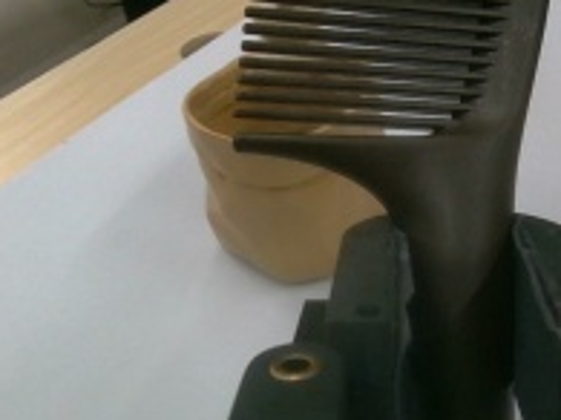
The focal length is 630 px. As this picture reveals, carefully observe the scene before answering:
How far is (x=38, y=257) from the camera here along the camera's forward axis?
30.4 centimetres

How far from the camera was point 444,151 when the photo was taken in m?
0.083

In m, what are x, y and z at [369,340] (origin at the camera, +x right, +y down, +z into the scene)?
(0.010, 0.015, 0.071)

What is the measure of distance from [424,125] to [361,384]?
38mm

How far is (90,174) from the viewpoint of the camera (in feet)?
1.132

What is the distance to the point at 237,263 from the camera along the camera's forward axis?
28.8 cm

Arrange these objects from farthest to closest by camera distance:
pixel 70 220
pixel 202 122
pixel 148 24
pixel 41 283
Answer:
1. pixel 148 24
2. pixel 70 220
3. pixel 41 283
4. pixel 202 122

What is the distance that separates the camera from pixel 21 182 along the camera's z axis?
347 mm

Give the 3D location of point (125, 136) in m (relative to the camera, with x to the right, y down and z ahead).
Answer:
(-0.083, -0.040, 0.368)

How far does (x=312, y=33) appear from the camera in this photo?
0.089 m

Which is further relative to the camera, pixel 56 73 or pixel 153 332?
pixel 56 73

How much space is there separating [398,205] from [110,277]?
225 millimetres

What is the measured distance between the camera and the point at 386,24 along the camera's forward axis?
0.286 feet

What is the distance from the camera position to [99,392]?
24.7 cm

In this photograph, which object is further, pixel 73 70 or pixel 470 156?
pixel 73 70
